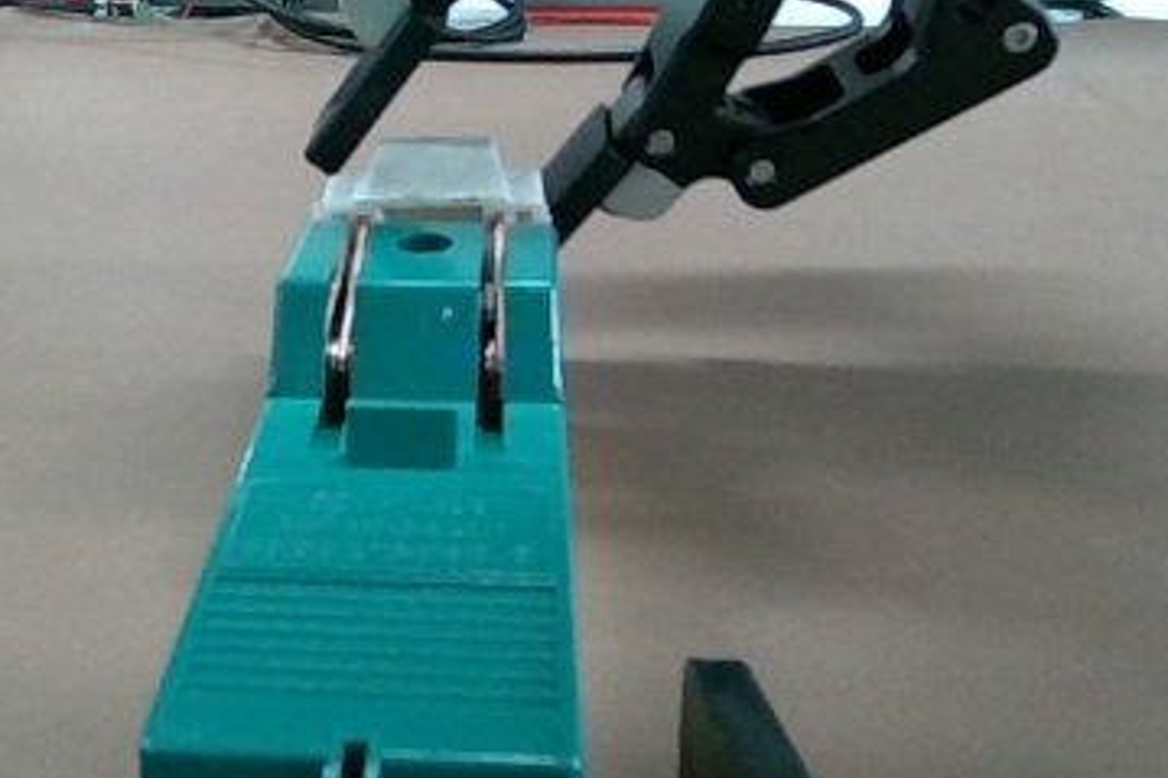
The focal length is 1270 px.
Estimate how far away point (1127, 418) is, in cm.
23.9
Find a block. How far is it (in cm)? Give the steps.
Pixel: (379, 584)
Edge pixels: (206, 559), (570, 559)
Size in the image = 570 - 206 = 364 px
Physical size ~ 4.3 cm
Distance = focal length * physical size / size in the image = 1270 * 4.3 / 364 = 15.0 cm
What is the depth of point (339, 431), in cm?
17.5
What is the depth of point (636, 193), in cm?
24.2
